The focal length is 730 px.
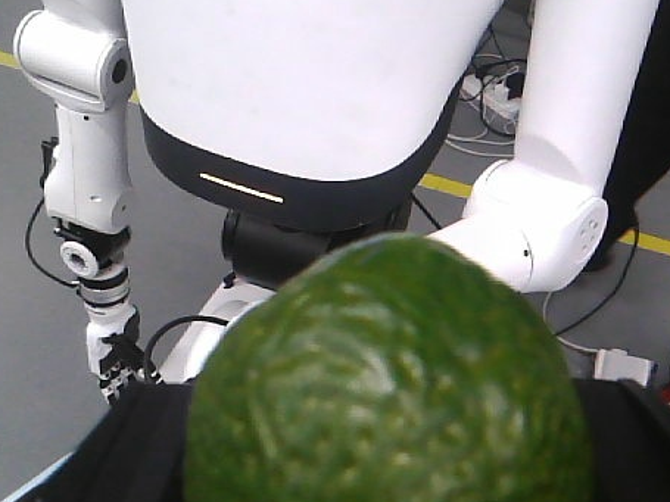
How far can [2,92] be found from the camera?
2.229m

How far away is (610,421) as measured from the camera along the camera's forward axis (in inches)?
3.81

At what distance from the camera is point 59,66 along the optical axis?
28.89 inches

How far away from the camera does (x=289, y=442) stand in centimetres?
8.2

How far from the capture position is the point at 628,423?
97mm

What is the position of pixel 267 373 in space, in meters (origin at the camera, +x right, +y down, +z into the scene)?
(-0.008, 0.014, 0.087)

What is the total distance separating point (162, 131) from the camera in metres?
0.625

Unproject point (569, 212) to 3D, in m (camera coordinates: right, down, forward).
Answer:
(0.183, -0.030, 0.560)

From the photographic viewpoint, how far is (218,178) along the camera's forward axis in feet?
2.040

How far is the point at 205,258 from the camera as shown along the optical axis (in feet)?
5.818

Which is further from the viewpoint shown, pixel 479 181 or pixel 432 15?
pixel 479 181

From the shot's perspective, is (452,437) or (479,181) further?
(479,181)

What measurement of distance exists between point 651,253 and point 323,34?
5.272ft

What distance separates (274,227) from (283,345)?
680 mm

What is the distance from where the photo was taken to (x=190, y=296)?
1.684m

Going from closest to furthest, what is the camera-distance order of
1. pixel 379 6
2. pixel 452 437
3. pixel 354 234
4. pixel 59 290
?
1. pixel 452 437
2. pixel 379 6
3. pixel 354 234
4. pixel 59 290

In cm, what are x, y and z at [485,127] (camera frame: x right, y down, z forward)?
(46.7, -38.6, 223.4)

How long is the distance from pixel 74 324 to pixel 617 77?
1366 mm

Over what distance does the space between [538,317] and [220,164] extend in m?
0.531

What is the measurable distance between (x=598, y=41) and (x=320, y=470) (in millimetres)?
499

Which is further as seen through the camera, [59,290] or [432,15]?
[59,290]

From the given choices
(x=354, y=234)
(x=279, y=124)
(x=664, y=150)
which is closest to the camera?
(x=279, y=124)

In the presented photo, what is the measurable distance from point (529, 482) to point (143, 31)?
1.817 ft
